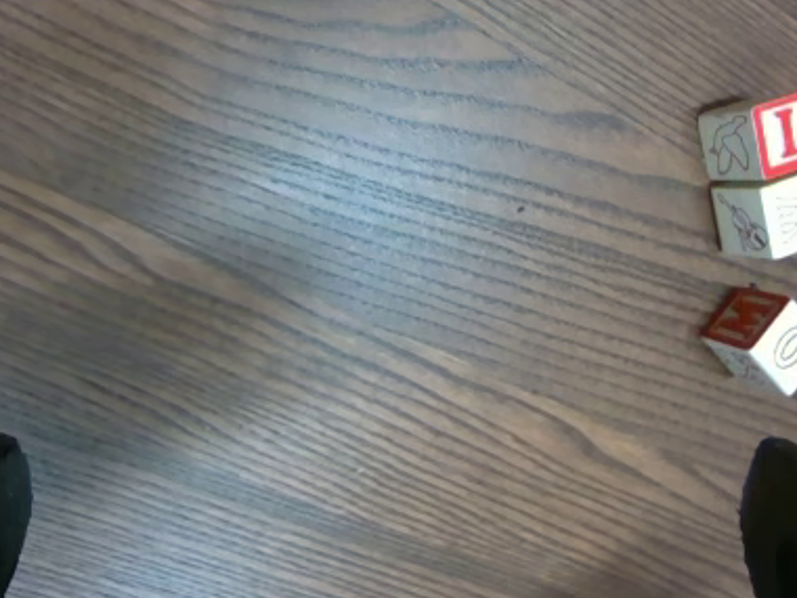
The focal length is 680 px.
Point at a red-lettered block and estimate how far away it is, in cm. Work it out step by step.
Pixel: (766, 340)
Opposite edges: (737, 376), (794, 301)
Apparent size = √((794 - 737)² + (376 - 301)²) = 94 px
Physical size ≈ 4.1 cm
Depth = focal length · physical size / apparent size = 680 · 4.1 / 94 = 29.7 cm
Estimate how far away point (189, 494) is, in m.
0.247
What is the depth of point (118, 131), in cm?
23.2
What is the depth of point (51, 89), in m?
0.226
